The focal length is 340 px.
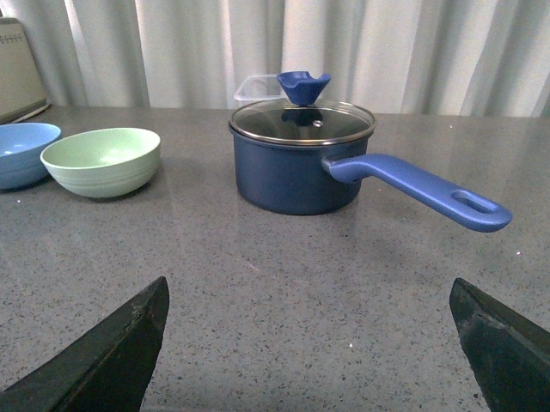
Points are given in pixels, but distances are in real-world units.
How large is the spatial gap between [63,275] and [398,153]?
49.2 cm

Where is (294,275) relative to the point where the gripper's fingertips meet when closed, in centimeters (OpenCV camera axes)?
(0.9, 3.6, 20.3)

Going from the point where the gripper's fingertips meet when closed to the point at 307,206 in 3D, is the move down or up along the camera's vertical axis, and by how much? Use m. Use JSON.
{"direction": "up", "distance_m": 0.027}

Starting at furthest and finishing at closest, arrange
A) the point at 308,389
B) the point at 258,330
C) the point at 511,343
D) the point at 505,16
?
the point at 505,16, the point at 258,330, the point at 308,389, the point at 511,343

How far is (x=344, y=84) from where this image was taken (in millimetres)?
762

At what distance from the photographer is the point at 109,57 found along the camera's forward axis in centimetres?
75.1

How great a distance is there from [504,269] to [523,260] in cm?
2.9

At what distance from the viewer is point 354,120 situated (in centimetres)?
39.3

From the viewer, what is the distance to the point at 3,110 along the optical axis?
677mm

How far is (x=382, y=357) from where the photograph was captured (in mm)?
233

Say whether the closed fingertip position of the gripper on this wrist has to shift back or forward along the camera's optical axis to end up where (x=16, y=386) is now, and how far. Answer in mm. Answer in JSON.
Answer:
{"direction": "back", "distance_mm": 40}

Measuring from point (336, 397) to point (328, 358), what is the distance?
0.027m

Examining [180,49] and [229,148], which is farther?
[180,49]

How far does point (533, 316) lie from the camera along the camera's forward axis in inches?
10.43

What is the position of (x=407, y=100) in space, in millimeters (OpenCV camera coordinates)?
(295, -244, 759)

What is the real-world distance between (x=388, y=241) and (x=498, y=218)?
5.80 inches

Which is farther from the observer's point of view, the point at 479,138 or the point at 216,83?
the point at 216,83

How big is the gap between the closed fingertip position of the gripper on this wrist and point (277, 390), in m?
0.145

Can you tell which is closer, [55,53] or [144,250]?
[144,250]

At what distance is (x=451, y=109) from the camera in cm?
76.3

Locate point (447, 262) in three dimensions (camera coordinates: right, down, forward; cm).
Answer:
(16.2, 4.9, 32.1)

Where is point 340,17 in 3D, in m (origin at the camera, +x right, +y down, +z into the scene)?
(0.133, -0.393, 0.692)

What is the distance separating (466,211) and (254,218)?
22.3 centimetres

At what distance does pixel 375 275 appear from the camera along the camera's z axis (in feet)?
1.000

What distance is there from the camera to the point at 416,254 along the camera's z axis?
33.1 centimetres

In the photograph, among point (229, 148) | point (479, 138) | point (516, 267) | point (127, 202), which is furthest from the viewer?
point (479, 138)

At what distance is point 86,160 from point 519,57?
856mm
